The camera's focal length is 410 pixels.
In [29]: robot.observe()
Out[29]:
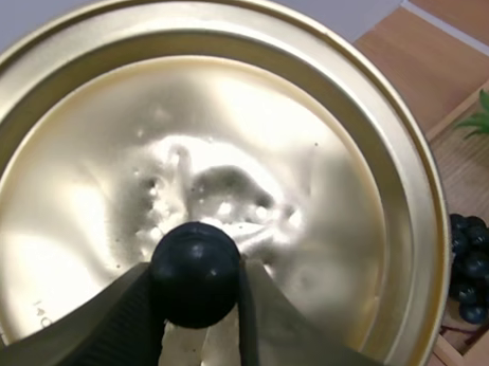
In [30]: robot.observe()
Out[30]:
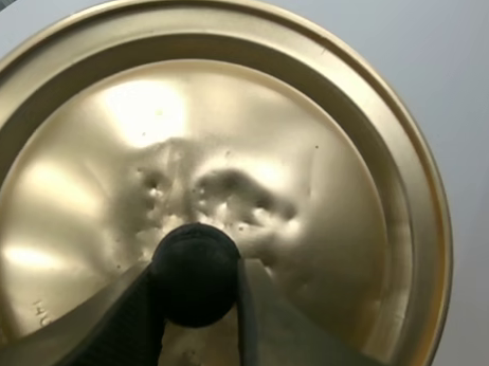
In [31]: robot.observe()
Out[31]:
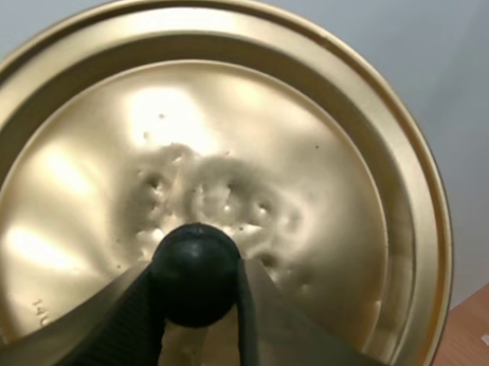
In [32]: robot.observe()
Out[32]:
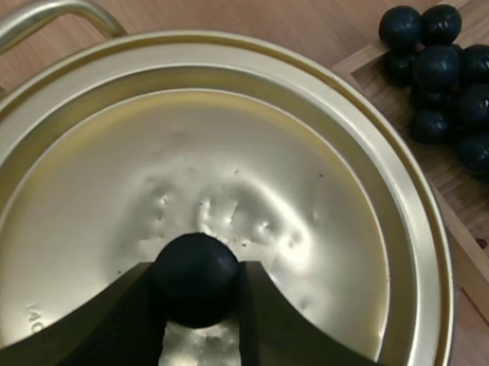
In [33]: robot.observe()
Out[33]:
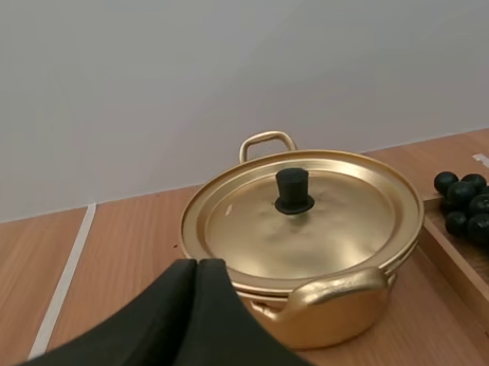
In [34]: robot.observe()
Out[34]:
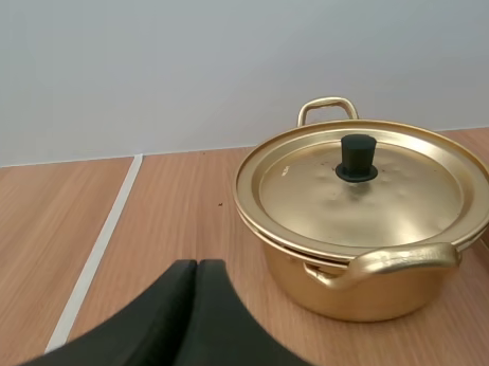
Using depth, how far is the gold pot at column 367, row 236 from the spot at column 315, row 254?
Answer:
roughly 1.3 inches
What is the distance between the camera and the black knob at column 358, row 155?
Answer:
That's 10.4 inches.
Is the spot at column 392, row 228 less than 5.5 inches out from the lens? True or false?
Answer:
false
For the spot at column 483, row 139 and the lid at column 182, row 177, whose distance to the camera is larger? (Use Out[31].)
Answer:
The spot at column 483, row 139 is deeper.
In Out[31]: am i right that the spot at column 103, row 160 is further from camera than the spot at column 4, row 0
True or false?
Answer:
false
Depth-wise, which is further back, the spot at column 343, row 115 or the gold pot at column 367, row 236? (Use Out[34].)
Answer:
I think the spot at column 343, row 115.
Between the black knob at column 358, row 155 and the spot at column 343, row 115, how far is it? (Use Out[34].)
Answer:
Estimated: 9.0 inches.
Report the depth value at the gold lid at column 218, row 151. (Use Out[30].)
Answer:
About 6.6 inches.
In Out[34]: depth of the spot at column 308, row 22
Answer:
Estimated at 16.6 inches.
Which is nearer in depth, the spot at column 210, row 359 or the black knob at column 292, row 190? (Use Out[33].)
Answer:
It's the spot at column 210, row 359.
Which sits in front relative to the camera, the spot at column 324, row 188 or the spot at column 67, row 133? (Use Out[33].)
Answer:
The nearer one is the spot at column 324, row 188.
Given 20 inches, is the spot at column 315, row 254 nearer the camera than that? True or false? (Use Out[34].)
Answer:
true
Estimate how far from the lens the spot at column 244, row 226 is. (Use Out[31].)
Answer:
It's roughly 6.4 inches from the lens.
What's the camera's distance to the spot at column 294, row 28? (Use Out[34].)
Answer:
Close to 16.7 inches.
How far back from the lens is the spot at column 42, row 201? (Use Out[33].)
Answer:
19.5 inches, roughly.
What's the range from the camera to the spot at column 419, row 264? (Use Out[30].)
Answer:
The camera is 6.3 inches from the spot at column 419, row 264.
